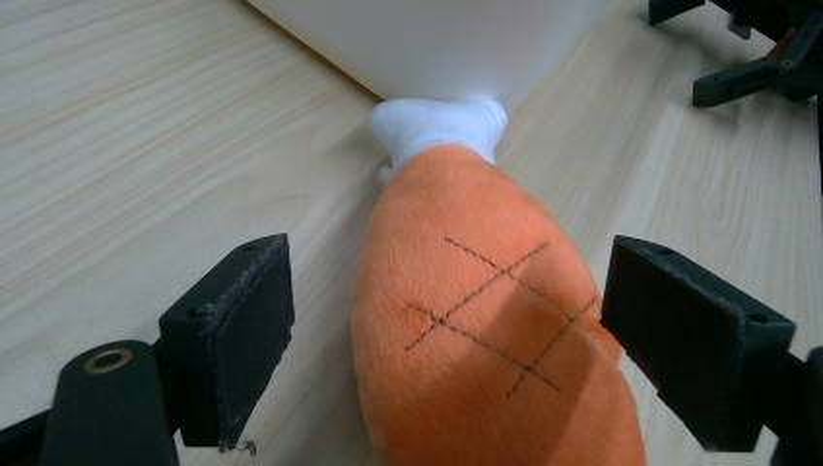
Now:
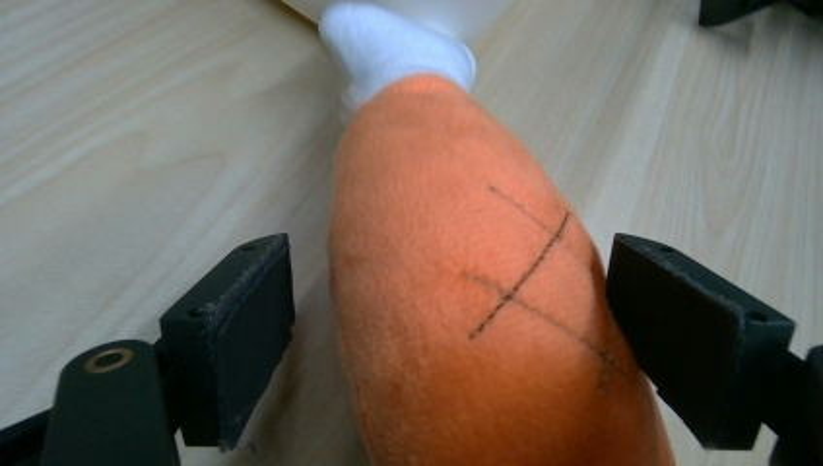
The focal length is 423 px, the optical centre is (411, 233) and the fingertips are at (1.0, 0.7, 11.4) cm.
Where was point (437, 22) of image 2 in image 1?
[468, 103]
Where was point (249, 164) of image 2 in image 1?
[323, 206]
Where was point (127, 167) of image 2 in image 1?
[235, 204]
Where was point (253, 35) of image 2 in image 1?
[329, 104]
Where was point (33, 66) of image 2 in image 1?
[171, 123]
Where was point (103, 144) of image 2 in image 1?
[219, 185]
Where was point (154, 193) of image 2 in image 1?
[254, 224]
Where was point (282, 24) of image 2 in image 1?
[351, 95]
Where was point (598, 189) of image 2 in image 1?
[605, 241]
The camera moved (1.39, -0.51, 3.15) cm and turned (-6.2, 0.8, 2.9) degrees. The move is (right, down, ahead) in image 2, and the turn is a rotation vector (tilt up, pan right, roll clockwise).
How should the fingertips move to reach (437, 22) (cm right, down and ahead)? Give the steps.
In image 1: (468, 103)
Lens distortion: small
Without the rotation = (468, 103) rotated by (6.2, -0.8, -2.9) degrees = (456, 49)
Shift in y = 49 - 22 = 27 px
Pixels from centre = 49 - 233 = -184 px
Depth = (focal length · move down - pixels from centre · move ahead) / shift = (423 · (-0.51) - (-184) · 3.15) / 27 = (-215.73 - (-579.6)) / 27 = 363.87 / 27 = 13.5 cm
Right of the camera = (x - centre x) · depth / focal length = (437 - 411) · 13.5 / 423 = 0.8 cm
Down from the camera = (y - centre y) · depth / focal length = (22 - 233) · 13.5 / 423 = -6.7 cm
From the fingertips = (right, down, depth) - fingertips = (0.8, -6.7, 13.5) - (1.0, 0.7, 11.4) = (-0.2, -7.4, 2.1) cm
Between the fingers? no
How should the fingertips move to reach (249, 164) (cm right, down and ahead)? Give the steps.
In image 1: (323, 206)
Lens distortion: small
Without the rotation = (323, 206) rotated by (6.2, -0.8, -2.9) degrees = (313, 164)
Shift in x = 313 - 249 = 64 px
Pixels from centre = 313 - 411 = -98 px
Depth = (focal length · move right - pixels from centre · move ahead) / shift = (423 · 1.39 - (-98) · 3.15) / 64 = (587.97 - (-308.7)) / 64 = 896.67 / 64 = 14.0 cm
Right of the camera = (x - centre x) · depth / focal length = (249 - 411) · 14.0 / 423 = -5.4 cm
Down from the camera = (y - centre y) · depth / focal length = (164 - 233) · 14.0 / 423 = -2.3 cm
From the fingertips = (right, down, depth) - fingertips = (-5.4, -2.3, 14.0) - (1.0, 0.7, 11.4) = (-6.4, -3.0, 2.6) cm
Between the fingers? no
